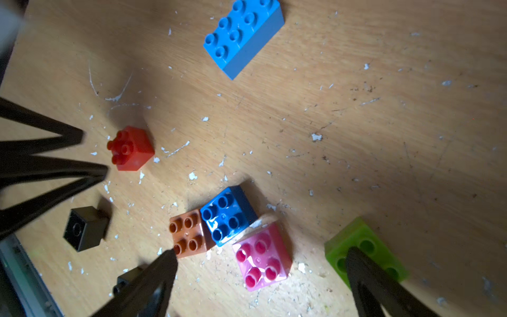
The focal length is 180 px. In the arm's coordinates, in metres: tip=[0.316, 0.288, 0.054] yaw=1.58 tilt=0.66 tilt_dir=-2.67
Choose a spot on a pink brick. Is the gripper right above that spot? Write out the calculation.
Pink brick: pixel (261, 255)
Where the gripper would land: (270, 241)
Offset right in the picture ≈ -0.006 m
Offset up in the picture ≈ -0.010 m
Picture right, in the arm's axes = (cos(yaw), sin(yaw)) = (cos(1.58), sin(1.58)) = (-0.009, 1.000)
Picture up, in the arm's axes = (-sin(yaw), cos(yaw)) = (-1.000, -0.009)
Move = offset right · picture right + offset up · picture up = -0.006 · (-0.009, 1.000) + (-0.010) · (-1.000, -0.009) = (0.010, -0.006) m
Goal = tip + move = (0.316, 0.288) + (0.010, -0.006) = (0.326, 0.282) m
Distance to move = √(0.010² + (-0.006)²) = 0.012 m
Lined up (within 0.02 m)? 0.012 < 0.02, so yes
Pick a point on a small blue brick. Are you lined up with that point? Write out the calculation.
Small blue brick: pixel (227, 215)
Where the gripper would land: (270, 241)
Offset right in the picture ≈ -0.034 m
Offset up in the picture ≈ 0.013 m
Picture right, in the arm's axes = (cos(yaw), sin(yaw)) = (cos(1.58), sin(1.58)) = (-0.009, 1.000)
Picture up, in the arm's axes = (-sin(yaw), cos(yaw)) = (-1.000, -0.009)
Move = offset right · picture right + offset up · picture up = -0.034 · (-0.009, 1.000) + 0.013 · (-1.000, -0.009) = (-0.013, -0.034) m
Goal = tip + move = (0.316, 0.288) + (-0.013, -0.034) = (0.303, 0.254) m
Distance to move = √((-0.013)² + (-0.034)²) = 0.036 m
Lined up (within 0.02 m)? 0.036 ≥ 0.02, so no
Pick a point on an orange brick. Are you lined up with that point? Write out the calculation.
Orange brick: pixel (187, 233)
Where the gripper would land: (270, 241)
Offset right in the picture ≈ -0.069 m
Offset up in the picture ≈ -0.002 m
Picture right, in the arm's axes = (cos(yaw), sin(yaw)) = (cos(1.58), sin(1.58)) = (-0.009, 1.000)
Picture up, in the arm's axes = (-sin(yaw), cos(yaw)) = (-1.000, -0.009)
Move = offset right · picture right + offset up · picture up = -0.069 · (-0.009, 1.000) + (-0.002) · (-1.000, -0.009) = (0.003, -0.069) m
Goal = tip + move = (0.316, 0.288) + (0.003, -0.069) = (0.319, 0.219) m
Distance to move = √(0.003² + (-0.069)²) = 0.069 m
Lined up (within 0.02 m)? 0.069 ≥ 0.02, so no
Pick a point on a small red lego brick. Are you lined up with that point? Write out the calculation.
Small red lego brick: pixel (130, 148)
Where the gripper would land: (270, 241)
Offset right in the picture ≈ -0.138 m
Offset up in the picture ≈ 0.066 m
Picture right, in the arm's axes = (cos(yaw), sin(yaw)) = (cos(1.58), sin(1.58)) = (-0.009, 1.000)
Picture up, in the arm's axes = (-sin(yaw), cos(yaw)) = (-1.000, -0.009)
Move = offset right · picture right + offset up · picture up = -0.138 · (-0.009, 1.000) + 0.066 · (-1.000, -0.009) = (-0.065, -0.139) m
Goal = tip + move = (0.316, 0.288) + (-0.065, -0.139) = (0.251, 0.149) m
Distance to move = √((-0.065)² + (-0.139)²) = 0.153 m
Lined up (within 0.02 m)? 0.153 ≥ 0.02, so no
